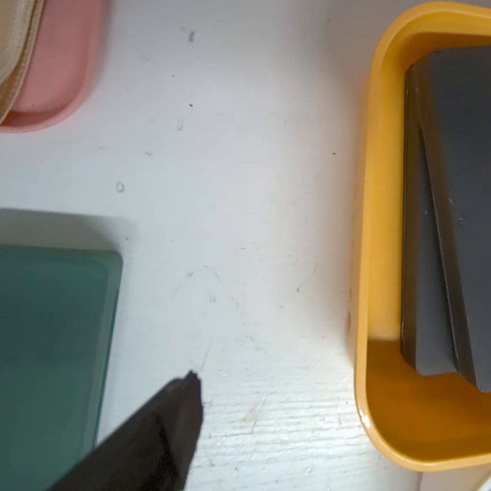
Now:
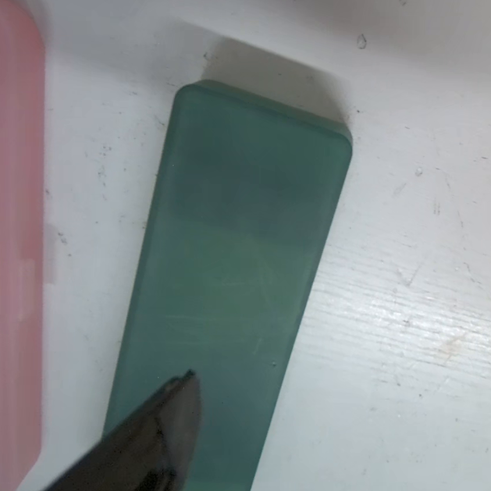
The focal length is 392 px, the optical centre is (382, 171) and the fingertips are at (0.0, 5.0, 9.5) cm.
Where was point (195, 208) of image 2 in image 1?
out of view
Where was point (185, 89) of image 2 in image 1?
out of view
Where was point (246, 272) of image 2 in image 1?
[28, 401]
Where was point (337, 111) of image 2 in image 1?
[107, 243]
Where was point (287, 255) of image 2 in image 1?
[70, 375]
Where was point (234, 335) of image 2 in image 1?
[23, 465]
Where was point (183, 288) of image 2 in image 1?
out of view
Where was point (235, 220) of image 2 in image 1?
[11, 356]
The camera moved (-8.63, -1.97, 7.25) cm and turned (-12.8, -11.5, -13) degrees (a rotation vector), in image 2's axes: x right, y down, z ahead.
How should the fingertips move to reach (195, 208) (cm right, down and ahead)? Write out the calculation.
In image 1: out of view, so can't triangulate
Estimated depth ≈ 15.1 cm
Right of the camera = (x − centre x) × depth ÷ focal length = (195 − 382) × 15.1 ÷ 392 = -7.2 cm
Down from the camera = (y − centre y) × depth ÷ focal length = (208 − 171) × 15.1 ÷ 392 = 1.4 cm
From the fingertips = (right, down, depth) − fingertips = (-7.2, 1.4, 15.1) − (0.0, 5.0, 9.5) = (-7.2, -3.6, 5.6) cm
If I closed now, would that point be between the fingertips? no
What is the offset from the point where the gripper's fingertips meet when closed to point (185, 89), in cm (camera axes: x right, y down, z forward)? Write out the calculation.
In image 1: out of view, so can't triangulate
Estimated depth ≈ 14.0 cm
Right of the camera ≈ -7.0 cm
Down from the camera ≈ -2.7 cm
From the fingertips = (right, down, depth) − fingertips = (-7.0, -2.7, 14.0) − (0.0, 5.0, 9.5) = (-7.0, -7.7, 4.5) cm
If I closed now, would that point be between the fingertips? no
